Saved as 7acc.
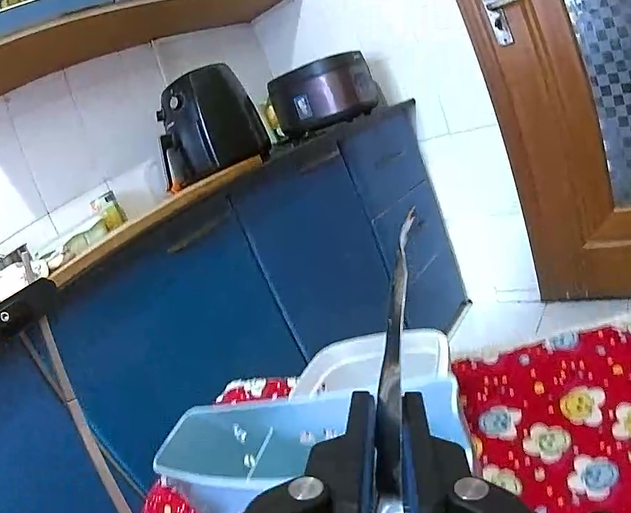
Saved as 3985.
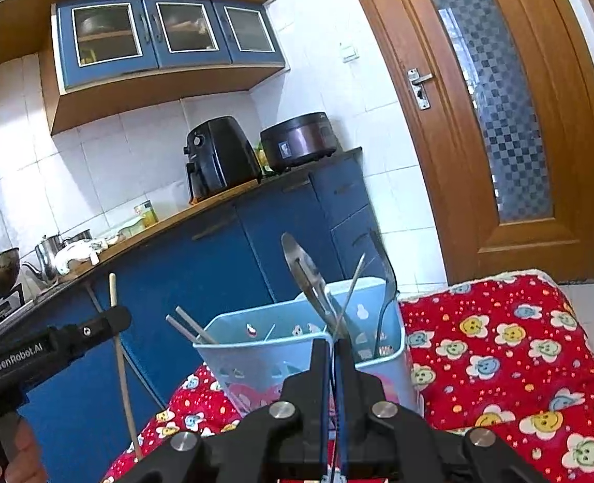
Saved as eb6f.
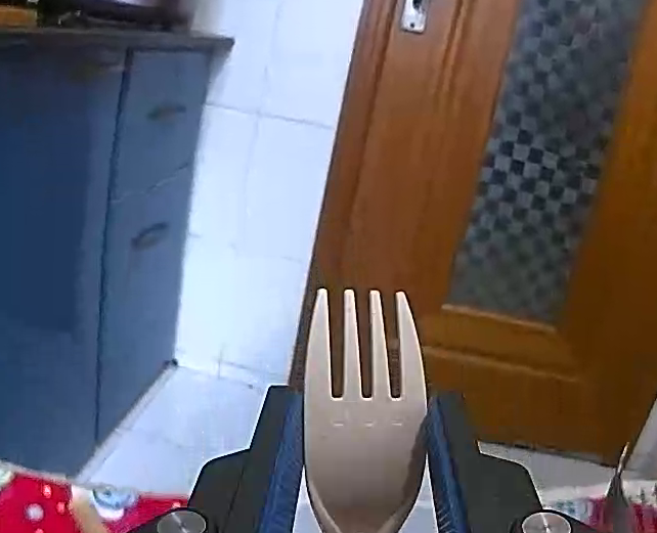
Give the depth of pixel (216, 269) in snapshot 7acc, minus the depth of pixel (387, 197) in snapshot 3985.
-64.5 centimetres.

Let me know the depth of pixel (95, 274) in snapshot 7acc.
About 63.8 centimetres.

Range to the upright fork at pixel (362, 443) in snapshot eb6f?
About 11.5 centimetres.

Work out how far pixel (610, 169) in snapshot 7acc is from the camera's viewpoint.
About 102.3 centimetres.

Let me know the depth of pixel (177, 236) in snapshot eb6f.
About 134.3 centimetres.

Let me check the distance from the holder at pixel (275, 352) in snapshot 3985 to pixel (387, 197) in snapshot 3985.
About 133.1 centimetres.

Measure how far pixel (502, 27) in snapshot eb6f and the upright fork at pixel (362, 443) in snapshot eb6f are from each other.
About 119.5 centimetres.

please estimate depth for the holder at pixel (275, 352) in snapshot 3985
About 24.1 centimetres.

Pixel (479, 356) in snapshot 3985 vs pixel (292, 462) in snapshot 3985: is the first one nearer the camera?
Nope.

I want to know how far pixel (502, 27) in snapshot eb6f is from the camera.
About 114.6 centimetres.

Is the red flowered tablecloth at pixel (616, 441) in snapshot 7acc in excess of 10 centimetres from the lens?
Yep.

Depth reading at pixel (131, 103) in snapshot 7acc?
About 120.4 centimetres.

